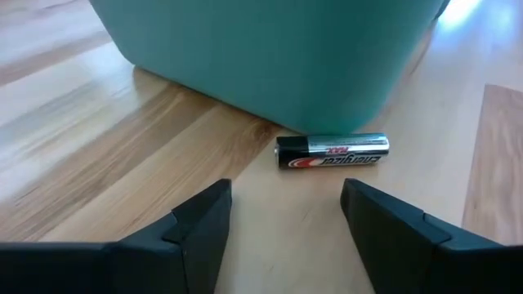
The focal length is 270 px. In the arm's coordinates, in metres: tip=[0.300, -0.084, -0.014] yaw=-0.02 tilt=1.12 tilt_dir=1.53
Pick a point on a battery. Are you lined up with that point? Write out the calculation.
Battery: pixel (302, 151)
Where the gripper would land if it went straight down: (286, 205)
Offset right in the picture ≈ 0.008 m
Offset up in the picture ≈ 0.021 m
Picture right, in the arm's axes = (cos(yaw), sin(yaw)) = (cos(-0.02), sin(-0.02)) = (1.000, -0.020)
Picture up, in the arm's axes = (-sin(yaw), cos(yaw)) = (0.020, 1.000)
Move = offset right · picture right + offset up · picture up = 0.008 · (1.000, -0.020) + 0.021 · (0.020, 1.000) = (0.008, 0.021) m
Goal = tip + move = (0.300, -0.084) + (0.008, 0.021) = (0.308, -0.063) m
Length of the move = √(0.008² + 0.021²) = 0.022 m
Lined up (within 0.02 m)? 0.022 ≥ 0.02, so no
